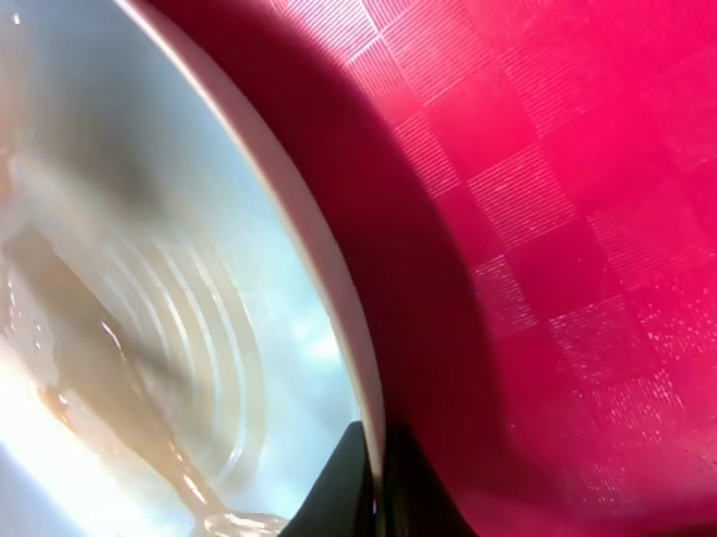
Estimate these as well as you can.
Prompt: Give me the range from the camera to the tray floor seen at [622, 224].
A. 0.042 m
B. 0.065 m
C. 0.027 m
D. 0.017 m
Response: B. 0.065 m

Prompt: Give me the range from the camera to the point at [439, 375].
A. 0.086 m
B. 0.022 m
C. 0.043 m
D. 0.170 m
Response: A. 0.086 m

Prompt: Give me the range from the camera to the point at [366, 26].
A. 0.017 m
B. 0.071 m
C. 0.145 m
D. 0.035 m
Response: B. 0.071 m

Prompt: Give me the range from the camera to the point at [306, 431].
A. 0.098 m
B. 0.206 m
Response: A. 0.098 m

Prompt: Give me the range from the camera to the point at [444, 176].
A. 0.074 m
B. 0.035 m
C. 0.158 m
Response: A. 0.074 m

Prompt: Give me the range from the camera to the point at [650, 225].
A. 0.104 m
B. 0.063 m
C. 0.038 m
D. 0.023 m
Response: B. 0.063 m

